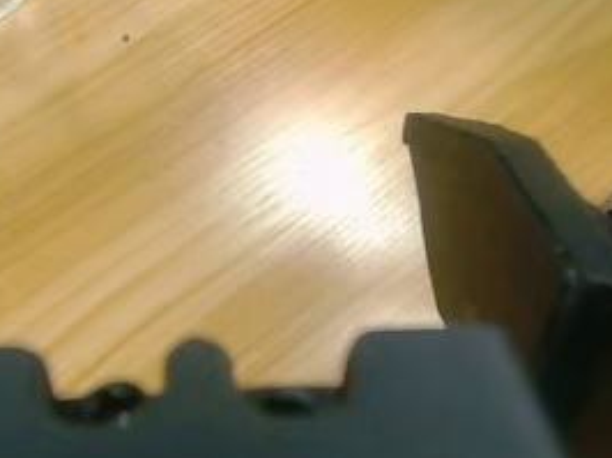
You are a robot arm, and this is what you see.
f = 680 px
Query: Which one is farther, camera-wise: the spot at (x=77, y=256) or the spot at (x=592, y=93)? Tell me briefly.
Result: The spot at (x=592, y=93) is deeper.
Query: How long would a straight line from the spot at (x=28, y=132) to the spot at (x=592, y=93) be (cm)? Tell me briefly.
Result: That's roughly 30.4 cm.
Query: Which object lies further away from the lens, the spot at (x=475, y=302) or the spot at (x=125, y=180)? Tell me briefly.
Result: I'd go with the spot at (x=125, y=180).
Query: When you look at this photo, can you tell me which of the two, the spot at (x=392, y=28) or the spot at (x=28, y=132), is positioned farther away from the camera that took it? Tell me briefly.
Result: It's the spot at (x=392, y=28).
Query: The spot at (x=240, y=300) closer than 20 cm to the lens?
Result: No
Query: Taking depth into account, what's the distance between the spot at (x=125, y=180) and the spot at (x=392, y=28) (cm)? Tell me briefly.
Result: 16.3 cm
